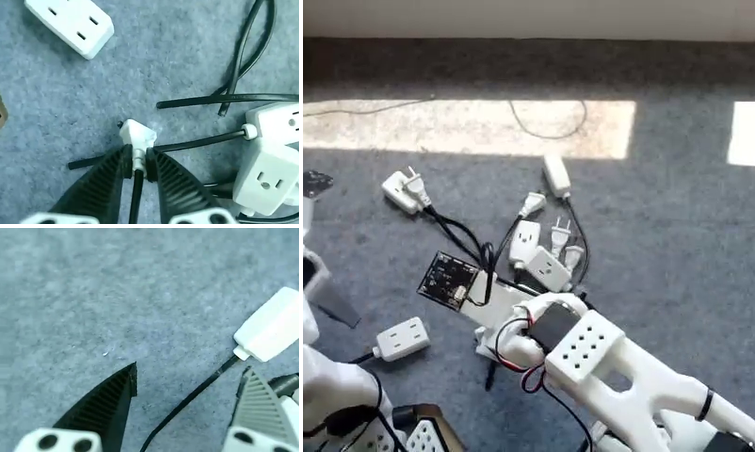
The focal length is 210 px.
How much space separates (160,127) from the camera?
0.162 metres

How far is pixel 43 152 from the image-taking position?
0.151 meters

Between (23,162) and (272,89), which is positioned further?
(272,89)

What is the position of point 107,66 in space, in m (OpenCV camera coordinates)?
(-0.035, -0.034, 0.155)

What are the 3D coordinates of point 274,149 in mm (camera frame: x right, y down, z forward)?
(79, 24, 139)

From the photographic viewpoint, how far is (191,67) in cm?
16.2

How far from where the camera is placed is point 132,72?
0.157 meters

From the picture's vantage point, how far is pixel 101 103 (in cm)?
15.5

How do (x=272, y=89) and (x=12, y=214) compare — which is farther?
(x=272, y=89)

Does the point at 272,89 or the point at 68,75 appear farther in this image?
the point at 272,89

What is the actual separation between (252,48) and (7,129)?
0.192m

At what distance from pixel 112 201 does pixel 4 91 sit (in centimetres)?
11.7

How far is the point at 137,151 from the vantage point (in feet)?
0.424

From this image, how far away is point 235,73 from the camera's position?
16.0 centimetres

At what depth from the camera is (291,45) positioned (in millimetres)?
173

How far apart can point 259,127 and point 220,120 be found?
0.028 m

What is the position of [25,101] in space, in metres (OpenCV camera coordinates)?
(-0.091, -0.008, 0.148)

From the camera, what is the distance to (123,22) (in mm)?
155

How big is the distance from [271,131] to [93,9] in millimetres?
148

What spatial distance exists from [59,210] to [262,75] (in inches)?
6.57
